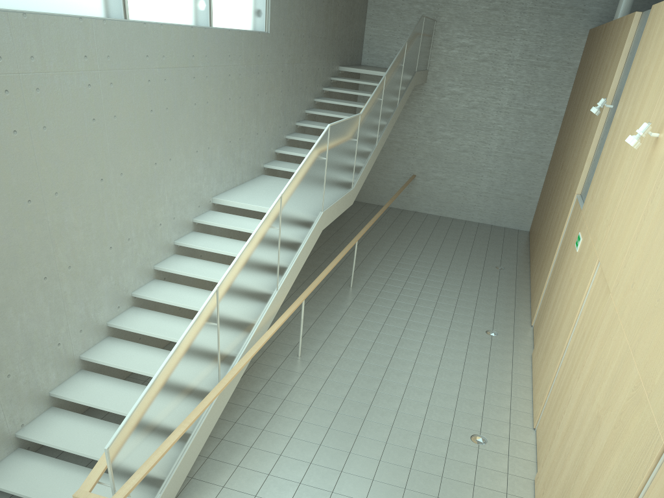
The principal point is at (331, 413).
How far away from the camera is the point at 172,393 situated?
4.37 meters

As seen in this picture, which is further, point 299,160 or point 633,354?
point 299,160

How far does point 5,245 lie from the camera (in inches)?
172

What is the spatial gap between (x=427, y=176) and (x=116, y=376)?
33.8 ft

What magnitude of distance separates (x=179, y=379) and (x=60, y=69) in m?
2.70

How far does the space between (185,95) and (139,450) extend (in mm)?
4445

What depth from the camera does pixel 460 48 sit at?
39.5ft

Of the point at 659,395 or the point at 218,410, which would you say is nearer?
the point at 659,395

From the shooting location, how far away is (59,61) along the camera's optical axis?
4444mm

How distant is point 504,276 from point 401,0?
664 cm

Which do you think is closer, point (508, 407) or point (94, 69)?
point (94, 69)

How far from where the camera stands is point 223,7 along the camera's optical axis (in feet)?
21.7

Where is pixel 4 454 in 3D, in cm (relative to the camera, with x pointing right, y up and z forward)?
(-291, -36, 489)

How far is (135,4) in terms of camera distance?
5.17 m

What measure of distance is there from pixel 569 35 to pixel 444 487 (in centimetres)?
1110

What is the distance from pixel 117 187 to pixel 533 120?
1048 centimetres

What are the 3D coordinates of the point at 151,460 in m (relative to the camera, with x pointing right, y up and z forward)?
(-1.33, -0.34, 4.05)

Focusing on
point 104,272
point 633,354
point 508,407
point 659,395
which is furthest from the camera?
point 508,407

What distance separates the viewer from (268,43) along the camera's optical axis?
26.0 feet

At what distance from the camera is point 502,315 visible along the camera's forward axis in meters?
9.10

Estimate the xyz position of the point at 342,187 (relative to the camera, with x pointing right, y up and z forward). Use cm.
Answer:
(14, 320, 778)

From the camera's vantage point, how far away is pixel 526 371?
298 inches

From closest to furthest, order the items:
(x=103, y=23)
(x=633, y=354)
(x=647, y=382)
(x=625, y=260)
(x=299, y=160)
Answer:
(x=647, y=382), (x=633, y=354), (x=625, y=260), (x=103, y=23), (x=299, y=160)
